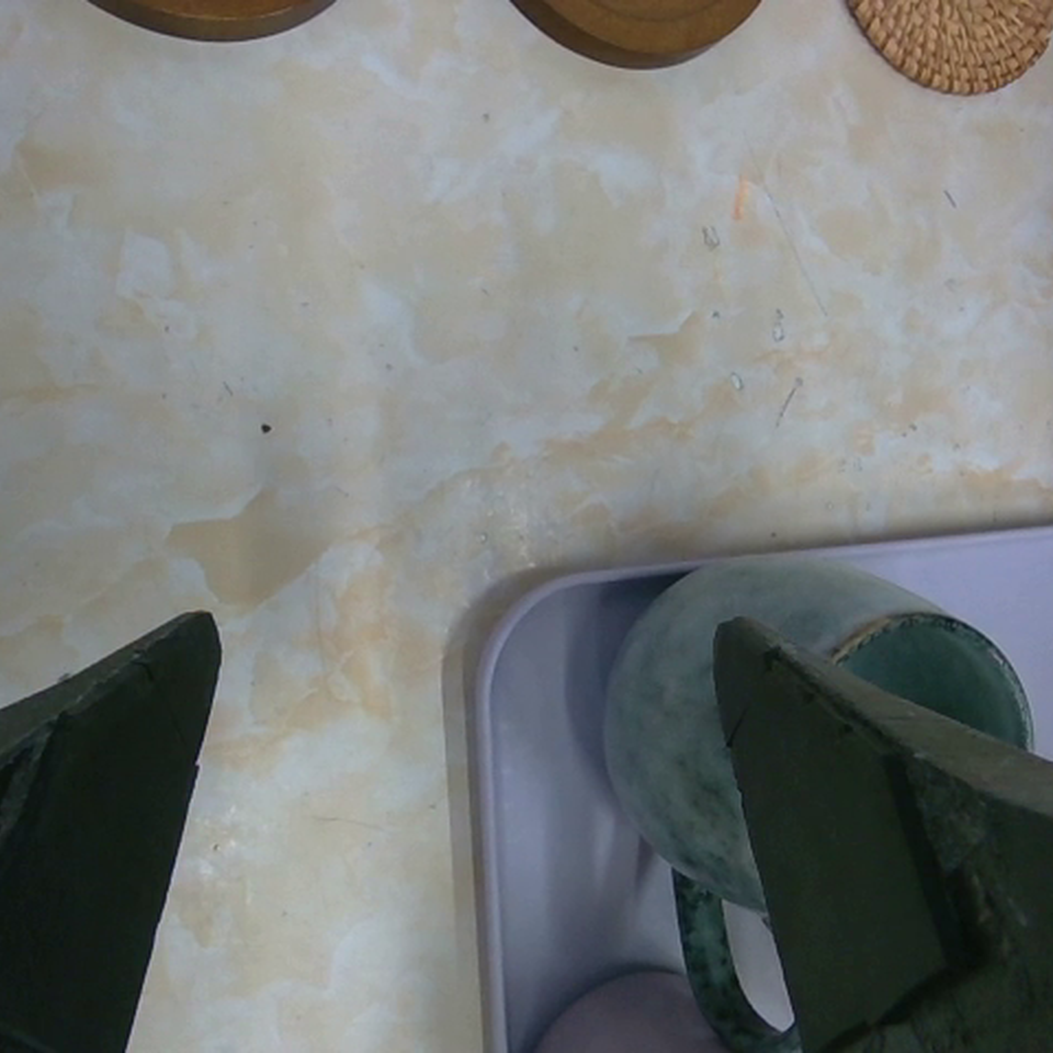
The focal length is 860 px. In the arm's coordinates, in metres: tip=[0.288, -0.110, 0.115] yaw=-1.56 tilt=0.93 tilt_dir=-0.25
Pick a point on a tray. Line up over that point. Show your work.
Tray: pixel (573, 898)
Spot straight below the gripper: (357, 601)
Offset right in the image ≈ 0.069 m
Offset up in the image ≈ -0.096 m
Image right, in the arm's axes = (cos(yaw), sin(yaw)) = (cos(-1.56), sin(-1.56)) = (0.011, -1.000)
Image up, in the arm's axes = (-sin(yaw), cos(yaw)) = (1.000, 0.011)
Move = offset right × image right + offset up × image up = 0.069 × (0.011, -1.000) + (-0.096) × (1.000, 0.011) = (-0.095, -0.070) m
New position = tip + move = (0.288, -0.110) + (-0.095, -0.070) = (0.193, -0.180) m
Distance to move = √((-0.095)² + (-0.070)²) = 0.118 m
Lined up to begin with (within 0.02 m)? 0.118 ≥ 0.02, so no
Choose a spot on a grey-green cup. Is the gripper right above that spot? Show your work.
Grey-green cup: pixel (665, 751)
Spot straight below the gripper: (357, 601)
Offset right in the image ≈ 0.069 m
Offset up in the image ≈ -0.037 m
Image right, in the arm's axes = (cos(yaw), sin(yaw)) = (cos(-1.56), sin(-1.56)) = (0.011, -1.000)
Image up, in the arm's axes = (-sin(yaw), cos(yaw)) = (1.000, 0.011)
Move = offset right × image right + offset up × image up = 0.069 × (0.011, -1.000) + (-0.037) × (1.000, 0.011) = (-0.036, -0.069) m
New position = tip + move = (0.288, -0.110) + (-0.036, -0.069) = (0.252, -0.179) m
Distance to move = √((-0.036)² + (-0.069)²) = 0.078 m
Lined up (within 0.02 m)? 0.078 ≥ 0.02, so no
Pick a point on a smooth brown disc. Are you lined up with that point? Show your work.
Smooth brown disc: pixel (637, 34)
Spot straight below the gripper: (357, 601)
Offset right in the image ≈ 0.083 m
Offset up in the image ≈ 0.169 m
Image right, in the arm's axes = (cos(yaw), sin(yaw)) = (cos(-1.56), sin(-1.56)) = (0.011, -1.000)
Image up, in the arm's axes = (-sin(yaw), cos(yaw)) = (1.000, 0.011)
Move = offset right × image right + offset up × image up = 0.083 × (0.011, -1.000) + 0.169 × (1.000, 0.011) = (0.170, -0.081) m
New position = tip + move = (0.288, -0.110) + (0.170, -0.081) = (0.458, -0.191) m
Distance to move = √(0.170² + (-0.081)²) = 0.188 m
Lined up (within 0.02 m)? 0.188 ≥ 0.02, so no
